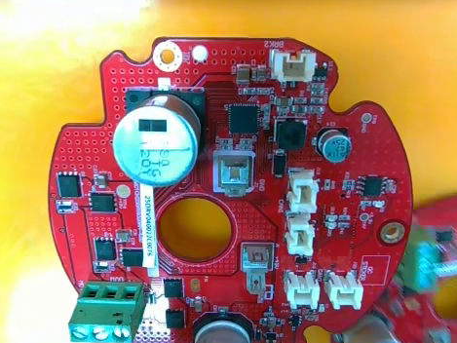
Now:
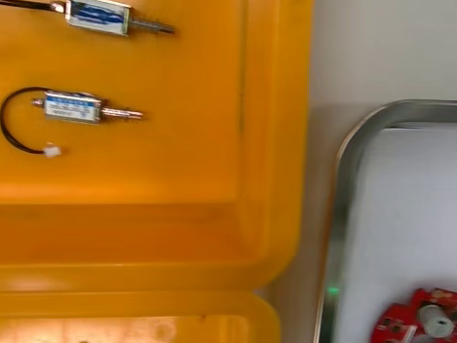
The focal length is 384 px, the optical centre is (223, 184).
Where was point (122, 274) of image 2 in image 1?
out of view
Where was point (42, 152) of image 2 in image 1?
out of view
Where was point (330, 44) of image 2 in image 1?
out of view
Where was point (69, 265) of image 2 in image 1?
out of view
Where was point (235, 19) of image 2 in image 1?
out of view
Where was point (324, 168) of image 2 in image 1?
out of view
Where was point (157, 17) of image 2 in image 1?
out of view
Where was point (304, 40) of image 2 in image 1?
out of view
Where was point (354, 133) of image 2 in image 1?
out of view
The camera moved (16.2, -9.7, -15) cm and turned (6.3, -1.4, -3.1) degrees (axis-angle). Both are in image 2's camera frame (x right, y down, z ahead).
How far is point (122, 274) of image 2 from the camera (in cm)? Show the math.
Same point in image 1: out of view, so can't triangulate
Depth by eye: about 18.0 cm
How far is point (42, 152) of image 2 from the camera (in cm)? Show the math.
Same point in image 1: out of view, so can't triangulate
Depth by eye: about 22.3 cm
